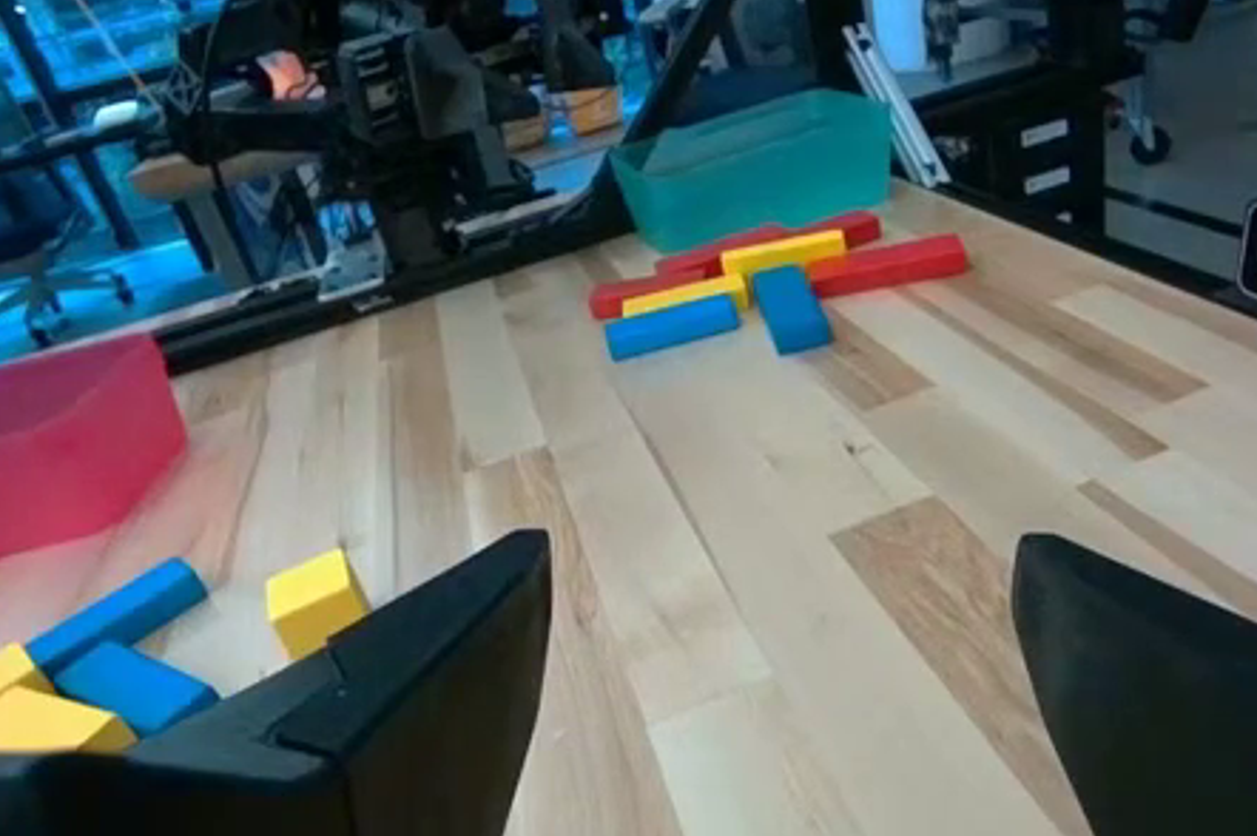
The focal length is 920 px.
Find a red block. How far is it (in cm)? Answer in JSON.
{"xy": [934, 257], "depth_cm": 44.4}
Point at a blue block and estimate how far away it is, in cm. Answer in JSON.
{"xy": [664, 328], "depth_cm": 45.0}
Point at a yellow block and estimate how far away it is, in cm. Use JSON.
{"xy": [314, 595], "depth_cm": 31.5}
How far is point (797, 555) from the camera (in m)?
0.31
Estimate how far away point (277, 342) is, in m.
0.57
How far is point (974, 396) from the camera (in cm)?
36.1
